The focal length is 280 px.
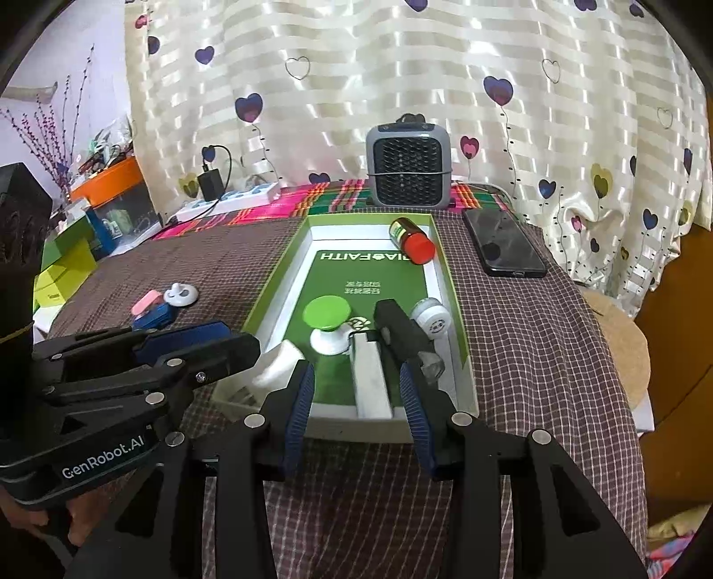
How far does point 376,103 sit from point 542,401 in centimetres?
51.5

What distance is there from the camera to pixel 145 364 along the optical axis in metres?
0.11

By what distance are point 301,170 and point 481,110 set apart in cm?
39.1

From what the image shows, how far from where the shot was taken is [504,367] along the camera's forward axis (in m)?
0.16

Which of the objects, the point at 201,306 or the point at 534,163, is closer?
the point at 201,306

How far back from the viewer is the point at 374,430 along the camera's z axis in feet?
0.42

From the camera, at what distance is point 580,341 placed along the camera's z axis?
16.4 cm

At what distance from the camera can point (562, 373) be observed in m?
0.15

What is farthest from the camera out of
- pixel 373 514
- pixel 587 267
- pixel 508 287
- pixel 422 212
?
pixel 587 267

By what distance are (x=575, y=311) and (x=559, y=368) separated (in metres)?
0.07

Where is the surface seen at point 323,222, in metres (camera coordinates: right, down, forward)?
(-0.036, -0.089, 0.311)

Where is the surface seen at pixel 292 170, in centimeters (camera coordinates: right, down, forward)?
(-13.4, -27.7, 53.8)

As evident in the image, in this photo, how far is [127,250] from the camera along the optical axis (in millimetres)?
488

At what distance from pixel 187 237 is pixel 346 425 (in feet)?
1.51

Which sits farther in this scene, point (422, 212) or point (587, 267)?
point (587, 267)

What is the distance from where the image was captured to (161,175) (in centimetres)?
52.5

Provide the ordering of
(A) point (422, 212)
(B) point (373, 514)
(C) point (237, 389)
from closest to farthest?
(B) point (373, 514)
(C) point (237, 389)
(A) point (422, 212)

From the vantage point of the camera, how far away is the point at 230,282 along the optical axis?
0.958 feet

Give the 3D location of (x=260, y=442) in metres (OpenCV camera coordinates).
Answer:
(-0.027, 0.041, 0.068)

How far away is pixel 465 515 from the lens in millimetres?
42

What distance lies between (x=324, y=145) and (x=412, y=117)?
0.607 feet

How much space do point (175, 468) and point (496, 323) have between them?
0.22 m

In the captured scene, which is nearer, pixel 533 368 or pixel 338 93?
pixel 533 368
